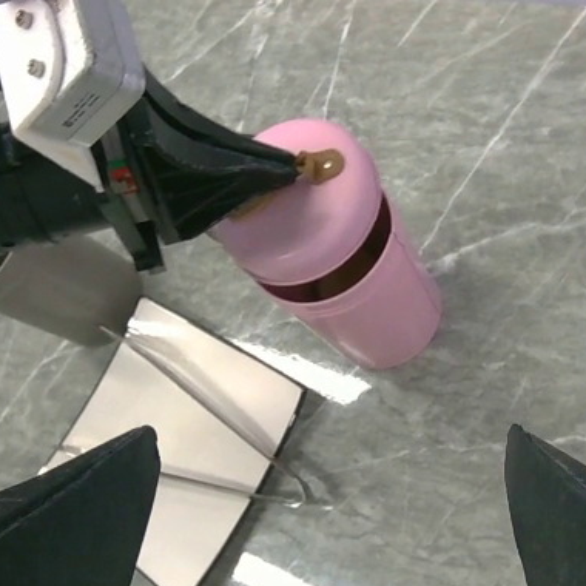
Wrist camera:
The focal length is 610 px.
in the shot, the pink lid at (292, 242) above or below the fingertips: above
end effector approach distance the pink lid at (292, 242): 0.206 m
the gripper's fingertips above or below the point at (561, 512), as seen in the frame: above
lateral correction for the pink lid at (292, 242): left
